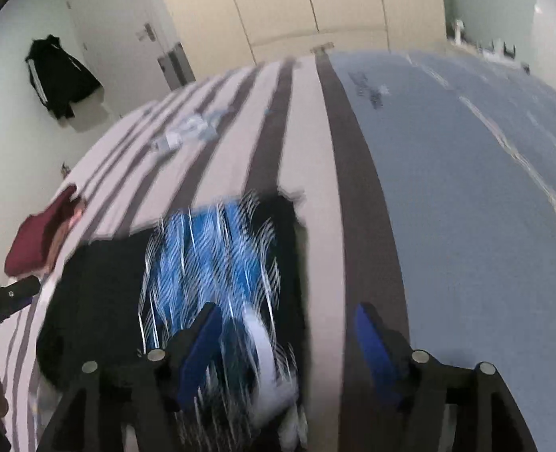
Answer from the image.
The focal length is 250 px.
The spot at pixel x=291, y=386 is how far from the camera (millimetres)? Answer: That's 107 mm.
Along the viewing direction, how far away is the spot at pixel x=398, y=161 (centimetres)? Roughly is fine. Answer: The spot at pixel x=398, y=161 sits about 22 cm away.
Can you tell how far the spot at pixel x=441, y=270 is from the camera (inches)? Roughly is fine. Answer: It's roughly 6 in from the lens.
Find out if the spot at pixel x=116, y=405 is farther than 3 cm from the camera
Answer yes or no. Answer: Yes.
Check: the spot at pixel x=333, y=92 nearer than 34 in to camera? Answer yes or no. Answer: Yes.
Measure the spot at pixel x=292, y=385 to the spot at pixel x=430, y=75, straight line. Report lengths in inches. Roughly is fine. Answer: 23 in or so.
